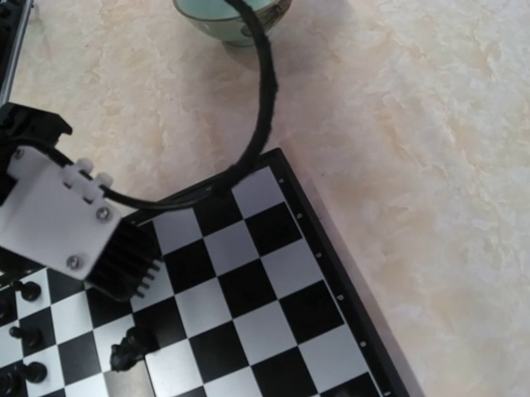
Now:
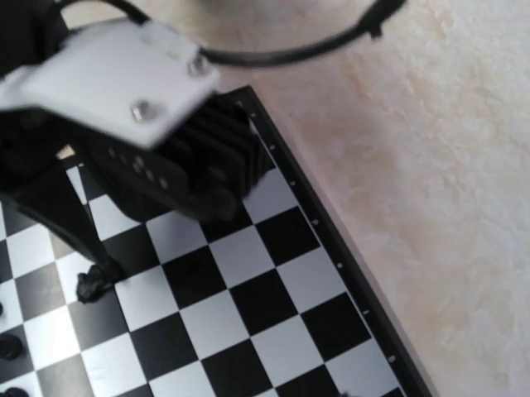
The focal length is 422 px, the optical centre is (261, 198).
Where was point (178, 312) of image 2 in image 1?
[202, 385]
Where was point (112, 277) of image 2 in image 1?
[142, 350]
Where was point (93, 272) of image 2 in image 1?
[124, 345]
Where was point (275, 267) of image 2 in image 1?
[297, 345]
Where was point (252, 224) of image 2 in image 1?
[277, 299]
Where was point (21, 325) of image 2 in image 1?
[63, 388]
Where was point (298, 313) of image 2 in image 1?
[318, 393]
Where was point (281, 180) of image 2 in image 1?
[307, 252]
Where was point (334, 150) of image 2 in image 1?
[367, 213]
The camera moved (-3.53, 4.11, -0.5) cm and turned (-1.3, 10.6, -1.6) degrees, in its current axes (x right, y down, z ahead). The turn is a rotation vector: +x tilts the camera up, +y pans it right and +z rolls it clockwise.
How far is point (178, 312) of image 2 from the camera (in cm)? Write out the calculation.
Same point in image 1: (202, 385)
Lens distortion: too large to triangulate
Depth: about 24.2 cm
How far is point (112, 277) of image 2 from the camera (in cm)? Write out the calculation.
Same point in image 1: (142, 350)
Lens distortion: too large to triangulate
Depth: about 24.6 cm
